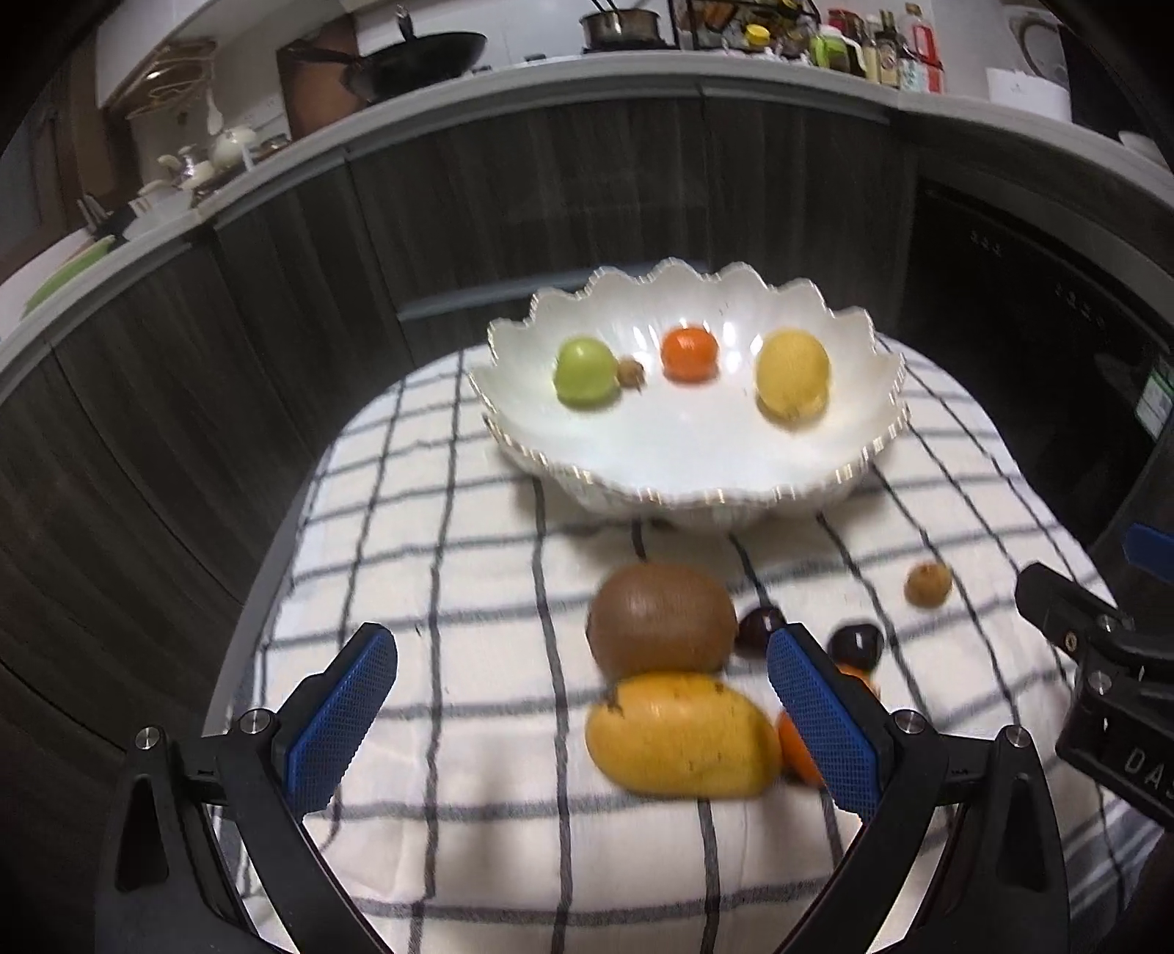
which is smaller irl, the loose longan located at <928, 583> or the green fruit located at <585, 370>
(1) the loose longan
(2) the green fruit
(1) the loose longan
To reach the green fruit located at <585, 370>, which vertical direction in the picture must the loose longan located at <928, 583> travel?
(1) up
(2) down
(1) up
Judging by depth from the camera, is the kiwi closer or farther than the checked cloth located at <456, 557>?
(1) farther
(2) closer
(2) closer
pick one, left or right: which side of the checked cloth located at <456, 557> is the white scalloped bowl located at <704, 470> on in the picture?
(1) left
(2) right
(2) right
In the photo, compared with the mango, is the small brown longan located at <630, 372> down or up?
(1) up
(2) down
(1) up
